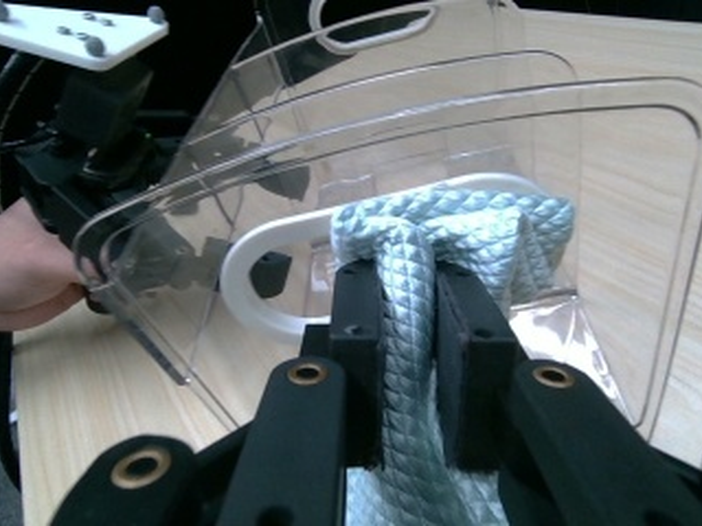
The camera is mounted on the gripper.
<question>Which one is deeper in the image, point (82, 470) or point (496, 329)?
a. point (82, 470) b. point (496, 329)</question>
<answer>a</answer>
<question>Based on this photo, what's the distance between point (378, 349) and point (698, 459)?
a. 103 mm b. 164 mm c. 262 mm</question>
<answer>b</answer>
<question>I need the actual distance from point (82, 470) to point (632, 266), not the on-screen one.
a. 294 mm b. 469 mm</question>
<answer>a</answer>
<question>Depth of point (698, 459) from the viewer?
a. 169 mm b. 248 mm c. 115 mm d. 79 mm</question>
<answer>a</answer>
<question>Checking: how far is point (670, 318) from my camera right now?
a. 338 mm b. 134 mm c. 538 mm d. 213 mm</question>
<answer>d</answer>
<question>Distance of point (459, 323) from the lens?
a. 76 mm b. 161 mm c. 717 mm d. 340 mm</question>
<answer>a</answer>
